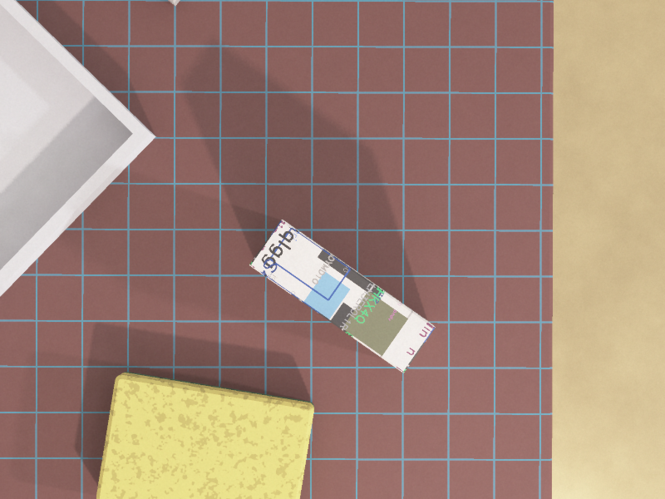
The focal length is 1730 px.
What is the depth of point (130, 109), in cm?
91.4
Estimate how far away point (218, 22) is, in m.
0.91
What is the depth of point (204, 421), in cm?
88.9
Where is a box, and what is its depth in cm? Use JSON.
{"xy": [342, 295], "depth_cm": 84.0}
